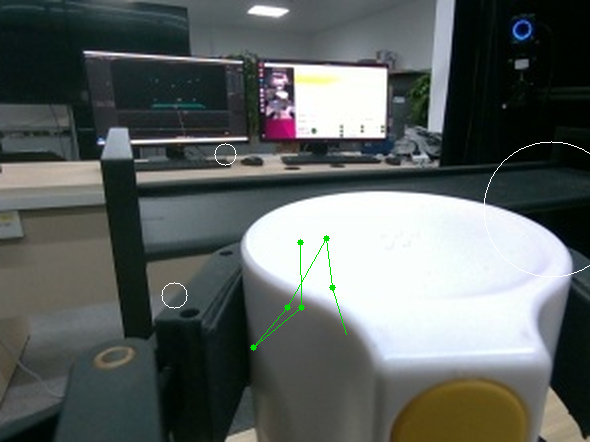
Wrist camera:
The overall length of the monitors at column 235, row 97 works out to 58 centimeters.
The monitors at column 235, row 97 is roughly 35 centimeters across.
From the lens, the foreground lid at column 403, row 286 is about 7 centimeters away.
